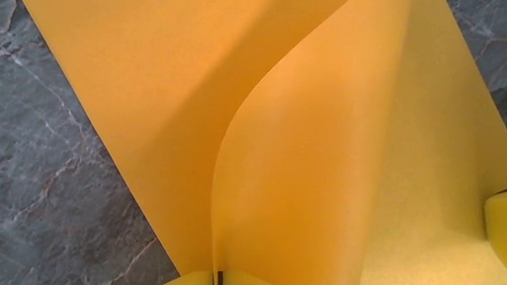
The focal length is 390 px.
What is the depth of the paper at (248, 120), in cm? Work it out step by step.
Actual size ~ 9.4 cm
Edge pixels: (130, 188), (446, 8)
Size in the image = sqrt((446 - 130)**2 + (188 - 8)**2) = 364 px
Distance from the camera = focal length * actual size / size in the image = 390 * 9.4 / 364 = 10.1 cm
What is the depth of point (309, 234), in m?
0.096
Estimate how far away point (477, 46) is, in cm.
10.4
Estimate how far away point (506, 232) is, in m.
0.094
